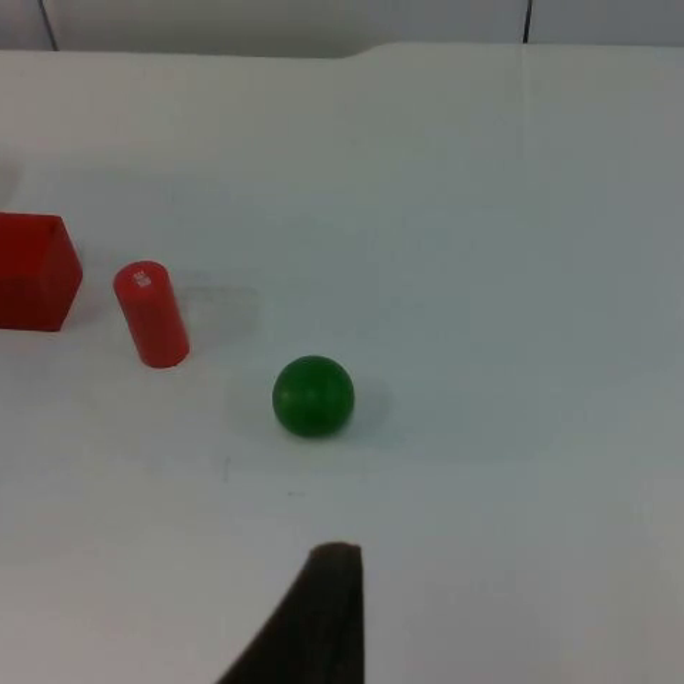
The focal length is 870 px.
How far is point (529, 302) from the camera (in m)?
0.538
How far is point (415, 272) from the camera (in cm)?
55.6
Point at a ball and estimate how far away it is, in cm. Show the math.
Position in the image: (314, 395)
Edges: (313, 355), (313, 438)
Apparent size = 438 - 355 = 83 px
Real size ~ 4.4 cm
Distance from the camera = focal length * real size / apparent size = 870 * 4.4 / 83 = 46.1 cm
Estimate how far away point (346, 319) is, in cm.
52.9
